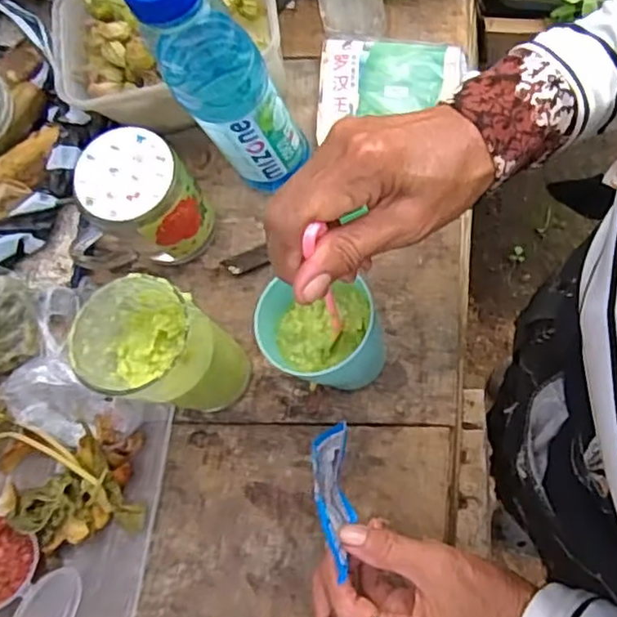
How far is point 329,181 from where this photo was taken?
0.885ft

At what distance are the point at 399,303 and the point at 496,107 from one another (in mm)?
220

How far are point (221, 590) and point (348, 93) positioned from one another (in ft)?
1.270

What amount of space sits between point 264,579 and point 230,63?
34.0 centimetres

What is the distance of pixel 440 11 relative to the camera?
568mm

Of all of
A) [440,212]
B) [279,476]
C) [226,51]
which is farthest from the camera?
[279,476]

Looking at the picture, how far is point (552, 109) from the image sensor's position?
0.292 m

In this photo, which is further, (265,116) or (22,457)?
(22,457)

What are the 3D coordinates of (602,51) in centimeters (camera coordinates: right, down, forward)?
(15.2, -13.3, 29.7)

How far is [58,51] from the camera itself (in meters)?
0.553

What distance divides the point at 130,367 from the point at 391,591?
215mm

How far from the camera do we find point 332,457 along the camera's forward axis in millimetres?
432

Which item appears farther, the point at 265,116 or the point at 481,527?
the point at 481,527

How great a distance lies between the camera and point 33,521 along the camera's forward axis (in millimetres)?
489

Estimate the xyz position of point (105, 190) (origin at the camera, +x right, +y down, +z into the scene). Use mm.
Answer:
(-130, -83, 480)

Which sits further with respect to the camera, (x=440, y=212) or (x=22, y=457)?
(x=22, y=457)

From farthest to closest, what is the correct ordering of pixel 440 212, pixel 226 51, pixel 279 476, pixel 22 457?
pixel 22 457 → pixel 279 476 → pixel 226 51 → pixel 440 212

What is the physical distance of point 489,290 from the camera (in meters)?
1.306

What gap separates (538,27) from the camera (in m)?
0.598

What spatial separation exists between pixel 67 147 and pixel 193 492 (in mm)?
277

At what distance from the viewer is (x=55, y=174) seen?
0.544 meters

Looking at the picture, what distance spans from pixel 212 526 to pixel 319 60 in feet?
1.282

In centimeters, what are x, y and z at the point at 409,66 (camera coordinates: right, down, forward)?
(8.7, -20.4, 51.8)
